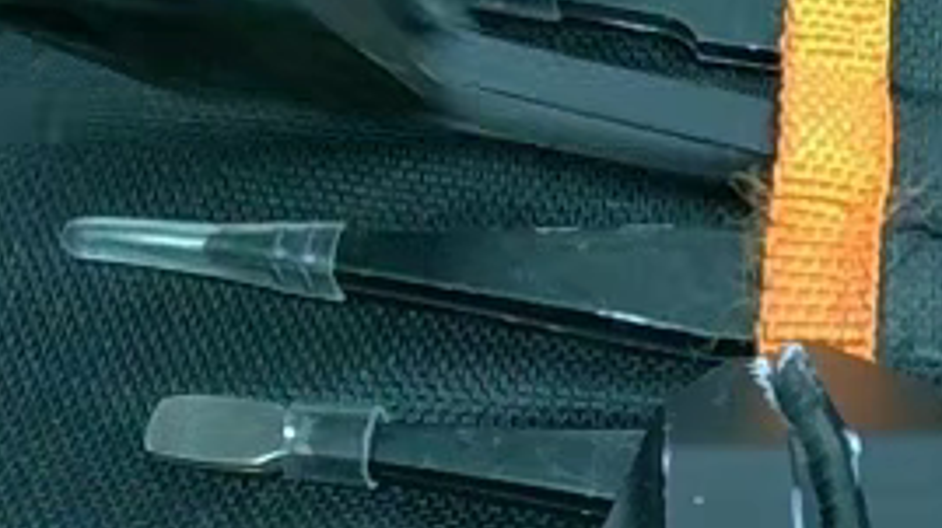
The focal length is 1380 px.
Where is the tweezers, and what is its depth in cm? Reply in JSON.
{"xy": [642, 284], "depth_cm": 11.3}
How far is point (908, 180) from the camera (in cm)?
11.5
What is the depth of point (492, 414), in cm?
10.9
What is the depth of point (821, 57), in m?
0.122
